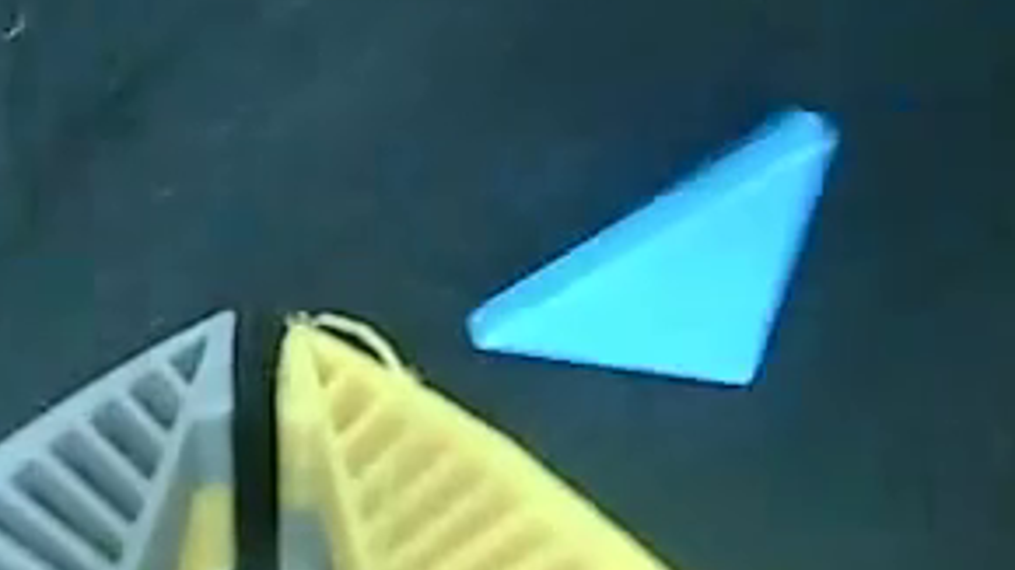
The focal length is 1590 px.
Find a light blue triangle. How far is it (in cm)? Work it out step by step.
Pixel: (673, 295)
Opposite edges: (638, 210), (746, 381)
Span in the image = sqrt((746 - 638)^2 + (381 - 210)^2) = 202 px
Physical span ≈ 2.5 cm
Distance = focal length * physical span / span in the image = 1590 * 2.5 / 202 = 19.7 cm
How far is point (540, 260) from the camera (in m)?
0.189
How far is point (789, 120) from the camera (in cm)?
18.4
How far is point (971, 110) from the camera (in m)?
0.184
